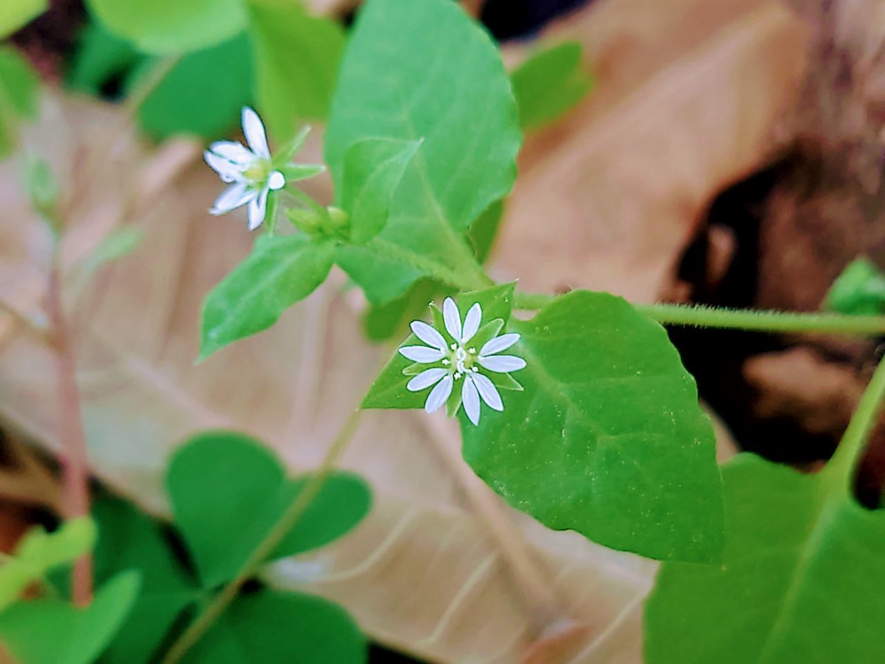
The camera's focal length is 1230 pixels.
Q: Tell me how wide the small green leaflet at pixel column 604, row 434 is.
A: From the image, the width of the small green leaflet at pixel column 604, row 434 is estimated at 0.6 inches.
